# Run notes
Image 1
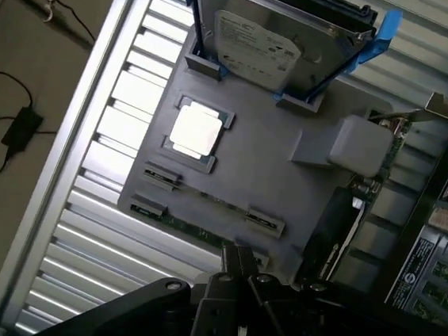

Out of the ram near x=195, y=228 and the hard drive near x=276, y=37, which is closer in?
The hard drive
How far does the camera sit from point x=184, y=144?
11.7 inches
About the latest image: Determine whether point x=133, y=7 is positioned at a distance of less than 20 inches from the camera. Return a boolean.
True
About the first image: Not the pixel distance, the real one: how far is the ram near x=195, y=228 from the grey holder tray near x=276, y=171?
3.9 inches
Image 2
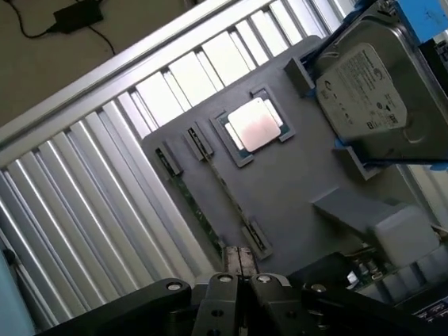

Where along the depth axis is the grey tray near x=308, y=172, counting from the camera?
12.3 inches
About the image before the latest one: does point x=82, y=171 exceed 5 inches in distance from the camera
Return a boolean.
True
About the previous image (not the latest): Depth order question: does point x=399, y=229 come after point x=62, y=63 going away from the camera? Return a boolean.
False
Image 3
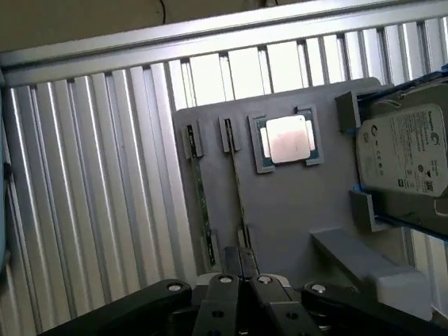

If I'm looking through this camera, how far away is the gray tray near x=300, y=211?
12.4 inches
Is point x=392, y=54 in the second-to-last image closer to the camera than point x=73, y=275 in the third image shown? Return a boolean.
True
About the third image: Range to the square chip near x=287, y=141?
11.7 inches
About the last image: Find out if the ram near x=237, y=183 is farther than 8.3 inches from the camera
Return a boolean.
True
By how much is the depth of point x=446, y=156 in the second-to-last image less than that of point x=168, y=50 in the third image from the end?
5.2 inches
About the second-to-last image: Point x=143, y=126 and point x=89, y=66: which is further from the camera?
Point x=89, y=66
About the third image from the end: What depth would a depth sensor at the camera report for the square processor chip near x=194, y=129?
11.7 inches
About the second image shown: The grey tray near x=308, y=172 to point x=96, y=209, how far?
8.7 inches
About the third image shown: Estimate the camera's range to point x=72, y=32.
45.6 inches
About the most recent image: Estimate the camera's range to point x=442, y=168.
7.8 inches
